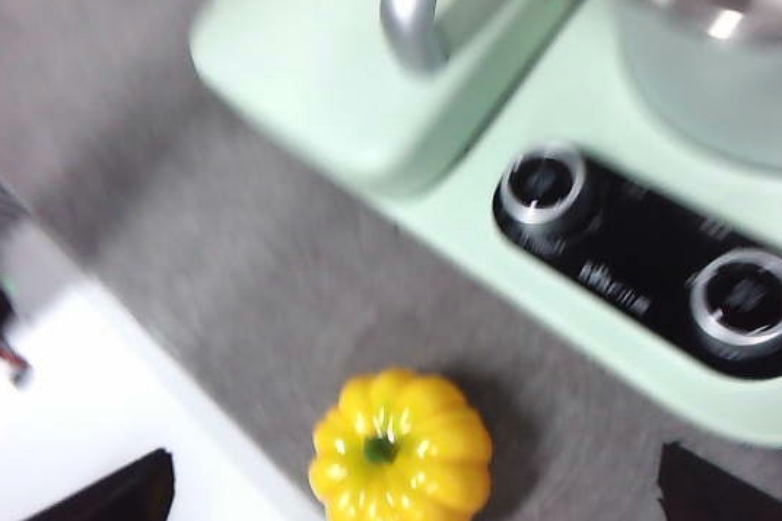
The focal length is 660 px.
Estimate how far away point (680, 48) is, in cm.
20.3
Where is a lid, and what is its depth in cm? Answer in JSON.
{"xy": [292, 45], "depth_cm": 31.1}
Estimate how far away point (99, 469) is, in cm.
40.5
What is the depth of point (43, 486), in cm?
41.8
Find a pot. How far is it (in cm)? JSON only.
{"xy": [749, 53], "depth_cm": 18.4}
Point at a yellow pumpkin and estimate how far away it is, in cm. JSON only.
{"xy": [399, 469], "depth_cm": 27.7}
